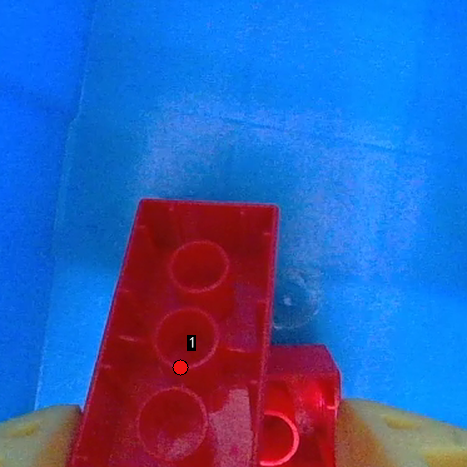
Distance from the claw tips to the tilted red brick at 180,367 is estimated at 1.6 centimeters.
